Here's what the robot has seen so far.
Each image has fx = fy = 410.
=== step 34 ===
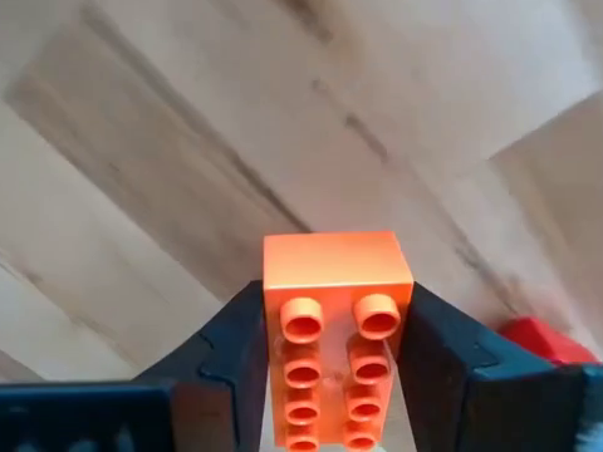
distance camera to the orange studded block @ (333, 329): 9 centimeters
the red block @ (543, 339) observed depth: 14 centimeters
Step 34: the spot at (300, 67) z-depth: 11 centimeters
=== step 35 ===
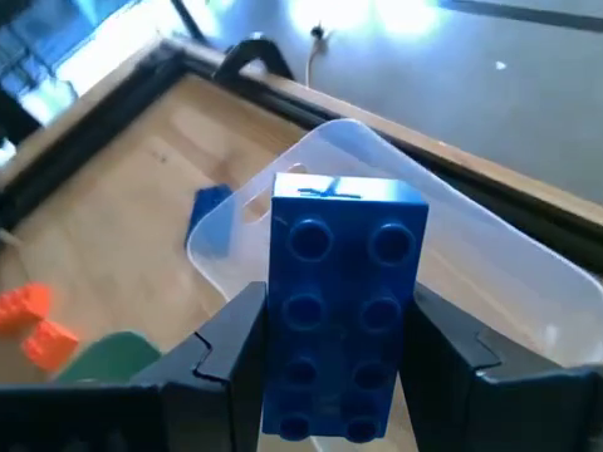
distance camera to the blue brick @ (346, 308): 9 centimeters
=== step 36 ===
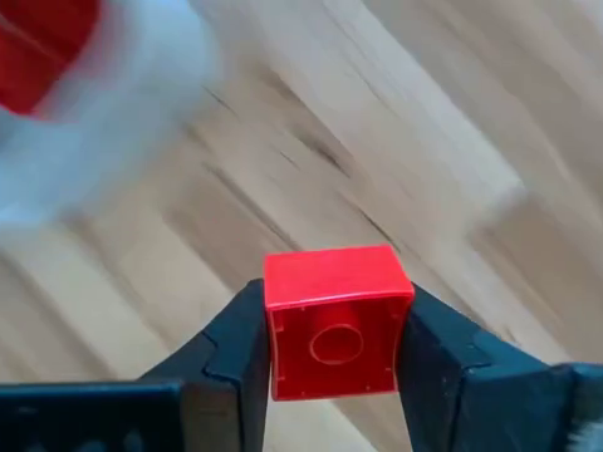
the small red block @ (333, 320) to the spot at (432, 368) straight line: 2 centimeters
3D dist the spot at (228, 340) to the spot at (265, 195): 12 centimeters
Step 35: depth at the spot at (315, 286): 9 centimeters
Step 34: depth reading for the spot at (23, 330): 15 centimeters
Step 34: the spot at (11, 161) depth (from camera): 12 centimeters
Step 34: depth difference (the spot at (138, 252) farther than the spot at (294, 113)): 2 centimeters
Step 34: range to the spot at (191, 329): 15 centimeters
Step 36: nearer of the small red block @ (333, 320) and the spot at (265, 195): The small red block @ (333, 320)
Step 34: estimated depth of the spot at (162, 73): 11 centimeters
